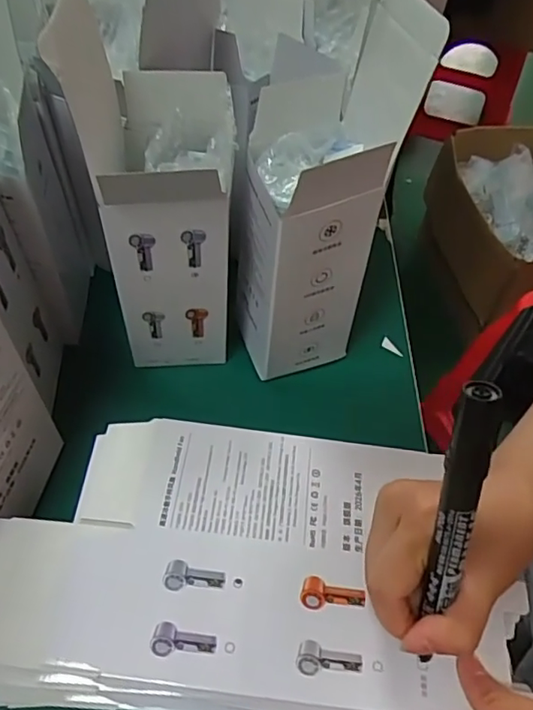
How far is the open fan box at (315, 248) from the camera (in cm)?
37.4
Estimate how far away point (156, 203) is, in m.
0.336
